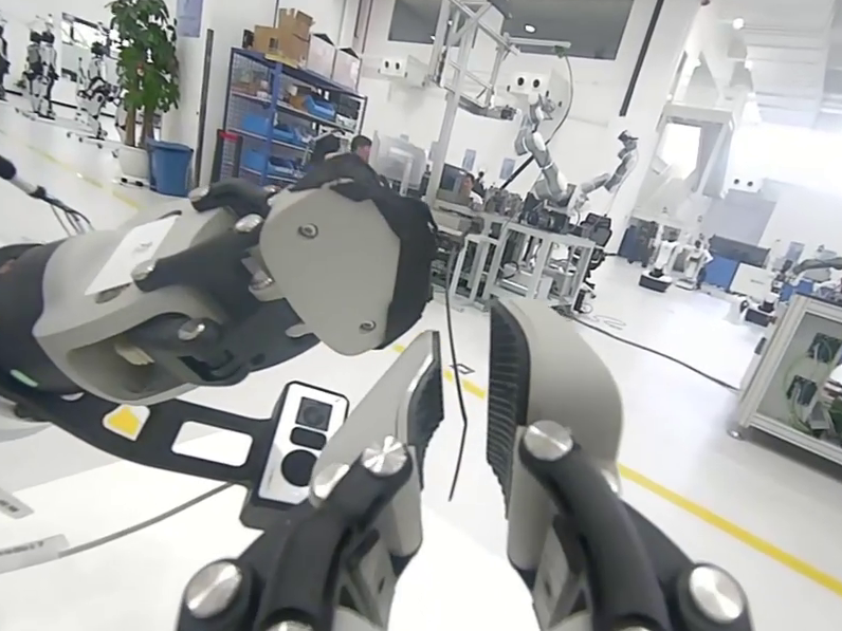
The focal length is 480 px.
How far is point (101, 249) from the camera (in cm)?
15.9
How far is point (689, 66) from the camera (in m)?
6.09
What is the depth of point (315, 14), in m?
4.12
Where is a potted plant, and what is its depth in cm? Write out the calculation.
Position in the image: (142, 23)
Endpoints: (118, 83), (177, 79)
Apparent size = sqrt((177 - 118)**2 + (83 - 79)**2) = 59 px
Actual size ~ 48.4 cm
Depth = focal length * actual size / apparent size = 480 * 48.4 / 59 = 393.8 cm
